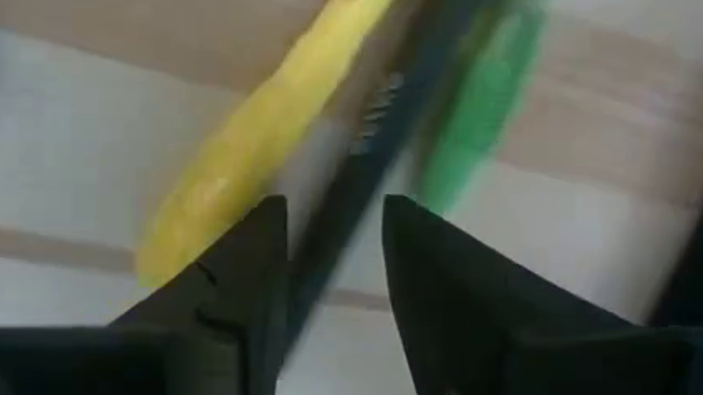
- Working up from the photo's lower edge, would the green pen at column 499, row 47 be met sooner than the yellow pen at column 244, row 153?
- No.
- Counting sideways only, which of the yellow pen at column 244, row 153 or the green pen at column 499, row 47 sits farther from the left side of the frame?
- The green pen.
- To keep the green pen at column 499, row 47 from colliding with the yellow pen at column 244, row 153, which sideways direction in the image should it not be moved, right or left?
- Left.
